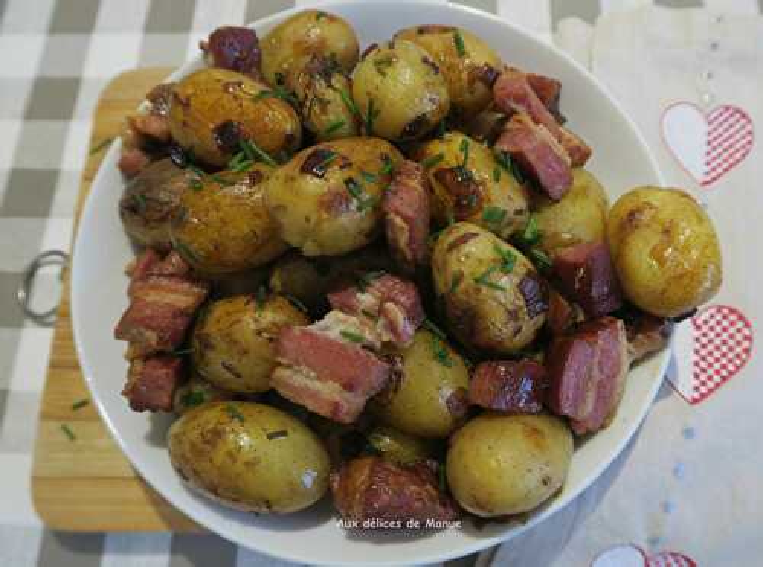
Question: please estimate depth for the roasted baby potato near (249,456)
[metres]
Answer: 0.387m

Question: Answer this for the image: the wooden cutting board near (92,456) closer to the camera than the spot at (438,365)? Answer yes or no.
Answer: no

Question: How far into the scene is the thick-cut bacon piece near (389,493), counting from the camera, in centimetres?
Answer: 38.5cm

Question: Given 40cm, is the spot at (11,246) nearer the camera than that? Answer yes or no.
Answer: no

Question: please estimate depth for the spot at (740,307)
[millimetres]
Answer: 492mm

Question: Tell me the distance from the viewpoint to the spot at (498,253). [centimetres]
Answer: 38.8cm

